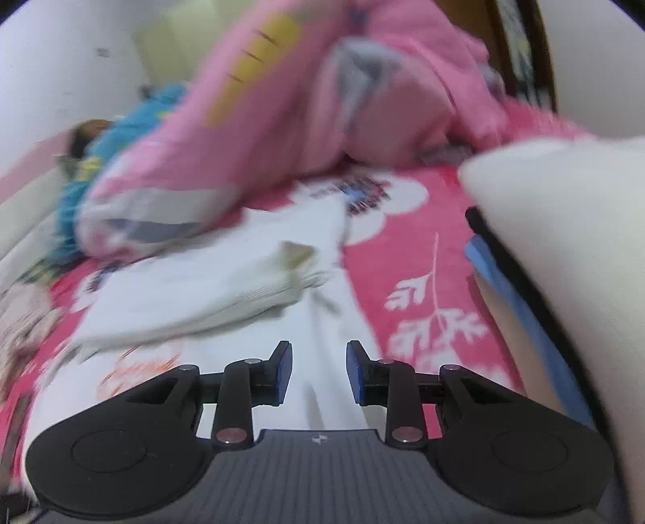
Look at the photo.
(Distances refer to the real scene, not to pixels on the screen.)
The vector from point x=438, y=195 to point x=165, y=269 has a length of 16.4 inches.
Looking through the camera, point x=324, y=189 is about 18.9 inches away.
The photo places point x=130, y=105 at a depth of 55.3 inches.
